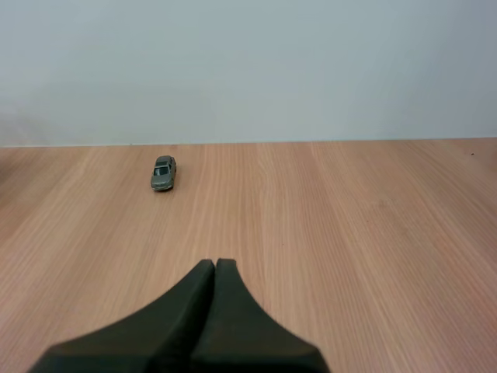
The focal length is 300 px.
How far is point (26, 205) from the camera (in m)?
0.36
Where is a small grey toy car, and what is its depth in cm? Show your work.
Location: (165, 170)
Opposite edges: (153, 171), (175, 175)
Size in pixels = √((175 − 153)² + (175 − 171)²) = 22 px
Actual size ≈ 2.8 cm
Distance from the camera = focal length × actual size / size in pixels = 300 × 2.8 / 22 = 38.2 cm
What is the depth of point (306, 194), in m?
0.37
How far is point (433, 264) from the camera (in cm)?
27.9
